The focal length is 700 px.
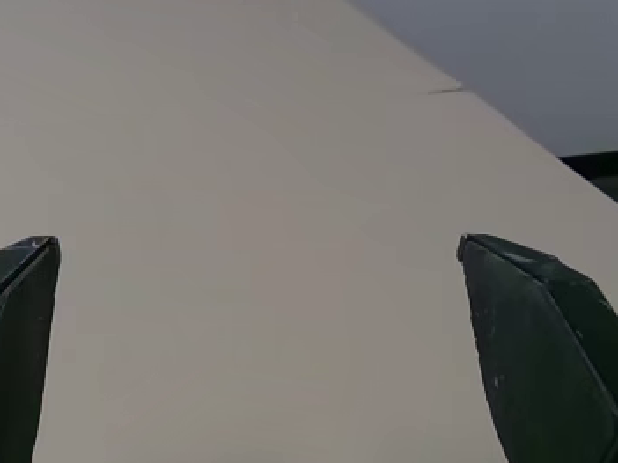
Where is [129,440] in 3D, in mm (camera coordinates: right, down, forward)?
(-56, 65, 212)

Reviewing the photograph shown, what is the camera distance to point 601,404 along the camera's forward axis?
0.085 m

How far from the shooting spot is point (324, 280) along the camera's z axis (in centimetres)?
28.7

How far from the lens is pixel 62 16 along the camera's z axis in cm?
57.0

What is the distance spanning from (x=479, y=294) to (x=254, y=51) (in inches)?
16.80

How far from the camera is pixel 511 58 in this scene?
1.312 metres

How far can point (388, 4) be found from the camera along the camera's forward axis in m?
1.138

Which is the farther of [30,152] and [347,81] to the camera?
[347,81]

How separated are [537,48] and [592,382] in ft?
4.392

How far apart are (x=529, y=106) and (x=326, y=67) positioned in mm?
999

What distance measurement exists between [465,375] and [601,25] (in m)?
1.273

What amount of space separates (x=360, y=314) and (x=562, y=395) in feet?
0.588

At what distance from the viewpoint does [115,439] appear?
0.212 m

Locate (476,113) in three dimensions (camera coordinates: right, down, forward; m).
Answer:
(0.100, -0.072, 0.438)

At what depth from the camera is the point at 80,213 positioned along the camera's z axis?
31.5cm

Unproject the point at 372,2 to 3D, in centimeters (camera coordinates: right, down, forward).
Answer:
(9.8, -36.4, 112.2)

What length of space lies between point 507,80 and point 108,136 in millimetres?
1090

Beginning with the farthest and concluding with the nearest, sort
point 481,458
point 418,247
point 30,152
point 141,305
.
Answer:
point 30,152 > point 418,247 > point 141,305 > point 481,458

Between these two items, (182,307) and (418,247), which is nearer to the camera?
(182,307)

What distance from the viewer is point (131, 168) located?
0.355 meters

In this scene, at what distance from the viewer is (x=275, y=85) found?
1.502 ft

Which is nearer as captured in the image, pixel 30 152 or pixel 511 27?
pixel 30 152

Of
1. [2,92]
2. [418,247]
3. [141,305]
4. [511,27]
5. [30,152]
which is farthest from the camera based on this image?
[511,27]
